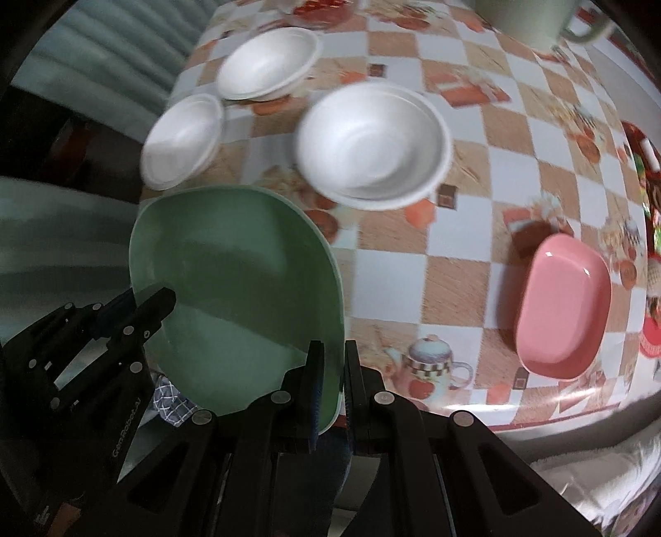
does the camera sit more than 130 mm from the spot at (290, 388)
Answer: No.
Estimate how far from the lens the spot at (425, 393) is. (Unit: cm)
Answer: Approximately 24.8 cm.
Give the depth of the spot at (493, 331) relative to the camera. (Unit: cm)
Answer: Approximately 23.0 cm.
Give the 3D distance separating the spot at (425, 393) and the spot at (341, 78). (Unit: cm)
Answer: Approximately 39.5 cm.
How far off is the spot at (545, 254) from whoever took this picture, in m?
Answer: Approximately 0.205 m.
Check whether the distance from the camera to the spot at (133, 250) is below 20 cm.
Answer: Yes.
